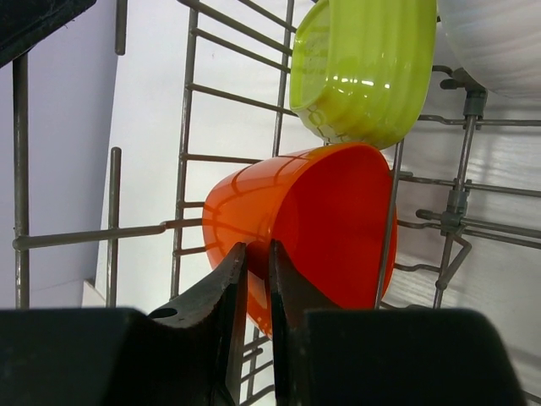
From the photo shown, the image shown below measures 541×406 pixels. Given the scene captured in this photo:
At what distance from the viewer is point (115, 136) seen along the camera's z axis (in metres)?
0.600

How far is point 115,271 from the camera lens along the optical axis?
0.165 metres

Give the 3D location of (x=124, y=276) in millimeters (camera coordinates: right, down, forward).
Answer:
(-261, 125, 588)

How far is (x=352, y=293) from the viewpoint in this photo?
0.688 feet

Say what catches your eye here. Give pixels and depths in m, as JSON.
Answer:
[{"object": "lime green bowl", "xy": [368, 68], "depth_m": 0.167}]

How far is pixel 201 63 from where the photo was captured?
42.6 cm

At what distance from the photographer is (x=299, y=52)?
0.215 meters

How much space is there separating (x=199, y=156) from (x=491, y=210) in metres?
0.199

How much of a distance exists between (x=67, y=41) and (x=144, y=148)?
0.247m

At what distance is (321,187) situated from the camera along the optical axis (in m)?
0.216

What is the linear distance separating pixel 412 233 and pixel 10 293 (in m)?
0.700

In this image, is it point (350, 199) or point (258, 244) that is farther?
point (350, 199)

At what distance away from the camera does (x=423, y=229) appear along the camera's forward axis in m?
0.255

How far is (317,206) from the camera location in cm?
22.3

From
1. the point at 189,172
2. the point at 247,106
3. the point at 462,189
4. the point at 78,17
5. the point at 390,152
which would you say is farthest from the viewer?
the point at 78,17

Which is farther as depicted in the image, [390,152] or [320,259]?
[390,152]

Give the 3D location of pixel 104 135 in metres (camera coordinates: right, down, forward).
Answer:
(-0.330, -0.137, 0.652)

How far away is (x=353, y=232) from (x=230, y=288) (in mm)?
142
